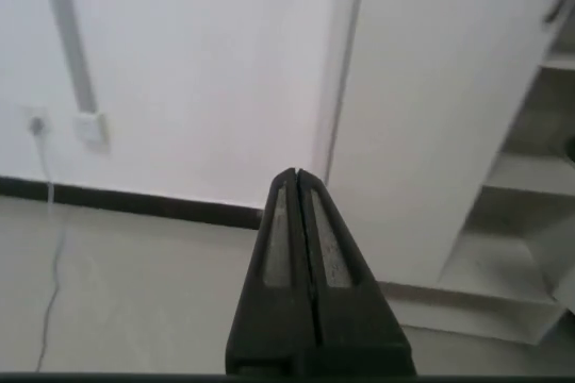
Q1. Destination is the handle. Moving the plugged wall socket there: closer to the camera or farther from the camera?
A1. closer

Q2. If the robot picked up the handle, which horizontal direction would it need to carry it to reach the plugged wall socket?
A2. left

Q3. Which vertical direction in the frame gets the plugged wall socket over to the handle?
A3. up

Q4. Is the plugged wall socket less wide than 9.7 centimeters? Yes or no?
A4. yes

